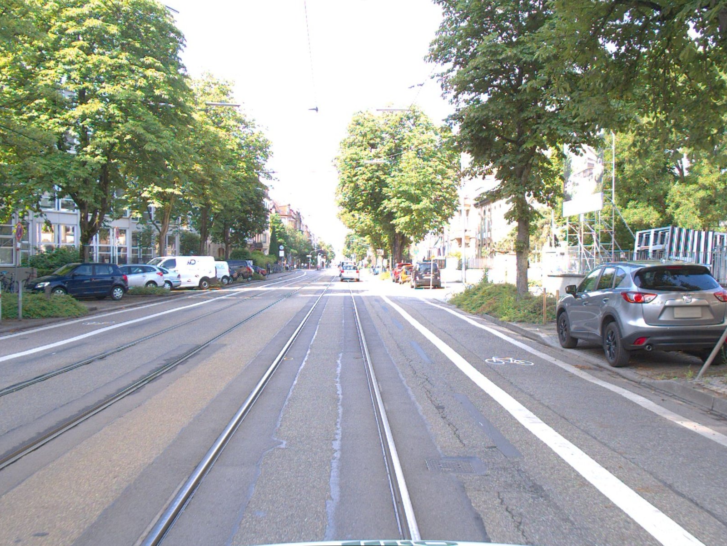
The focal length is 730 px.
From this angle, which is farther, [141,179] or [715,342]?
[141,179]

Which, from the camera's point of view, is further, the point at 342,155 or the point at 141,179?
the point at 342,155

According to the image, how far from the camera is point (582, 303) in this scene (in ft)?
45.5

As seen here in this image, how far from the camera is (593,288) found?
44.5 ft

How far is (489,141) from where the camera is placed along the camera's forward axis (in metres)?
22.8

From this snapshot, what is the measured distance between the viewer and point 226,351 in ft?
44.1

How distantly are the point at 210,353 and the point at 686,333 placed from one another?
8.24 m

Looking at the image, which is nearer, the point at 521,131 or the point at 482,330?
the point at 482,330

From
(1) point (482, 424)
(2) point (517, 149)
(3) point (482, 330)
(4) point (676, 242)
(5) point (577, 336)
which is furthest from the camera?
(4) point (676, 242)

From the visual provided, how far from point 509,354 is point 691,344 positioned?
317cm

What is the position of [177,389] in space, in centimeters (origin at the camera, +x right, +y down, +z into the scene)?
(-240, 142, 945)

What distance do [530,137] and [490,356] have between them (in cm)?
979

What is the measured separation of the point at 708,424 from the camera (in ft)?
26.4

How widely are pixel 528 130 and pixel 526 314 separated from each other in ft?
17.6

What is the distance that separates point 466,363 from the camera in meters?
12.4

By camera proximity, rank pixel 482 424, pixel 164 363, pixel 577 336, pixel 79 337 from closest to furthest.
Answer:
pixel 482 424
pixel 164 363
pixel 577 336
pixel 79 337

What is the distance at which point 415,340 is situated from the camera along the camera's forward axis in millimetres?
15936

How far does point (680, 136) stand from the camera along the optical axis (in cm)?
1235

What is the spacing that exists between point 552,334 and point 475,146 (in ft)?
28.9

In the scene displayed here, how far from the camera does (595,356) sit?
43.0 feet

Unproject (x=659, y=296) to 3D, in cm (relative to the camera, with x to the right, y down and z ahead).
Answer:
(496, 37, 1230)

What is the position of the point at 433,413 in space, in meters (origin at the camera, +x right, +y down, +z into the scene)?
(0.75, 1.45, 7.94)

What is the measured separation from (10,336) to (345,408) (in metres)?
12.6
